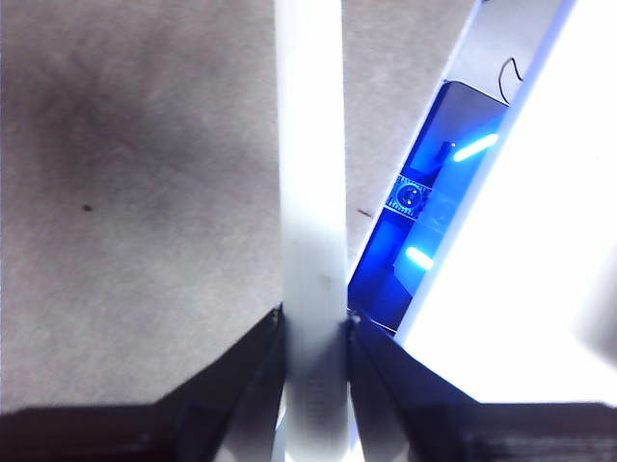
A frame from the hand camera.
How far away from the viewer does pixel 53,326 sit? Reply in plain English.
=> It's roughly 25.5cm from the lens.
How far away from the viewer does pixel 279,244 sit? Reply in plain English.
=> It's roughly 26.0cm from the lens.
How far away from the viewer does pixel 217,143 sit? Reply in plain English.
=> It's roughly 25.4cm from the lens.
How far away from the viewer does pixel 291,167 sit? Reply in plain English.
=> It's roughly 11.3cm from the lens.
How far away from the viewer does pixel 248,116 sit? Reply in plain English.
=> It's roughly 25.4cm from the lens.
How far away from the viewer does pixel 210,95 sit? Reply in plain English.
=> It's roughly 25.2cm from the lens.
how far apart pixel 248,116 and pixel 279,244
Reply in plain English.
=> Just about 7.7cm.
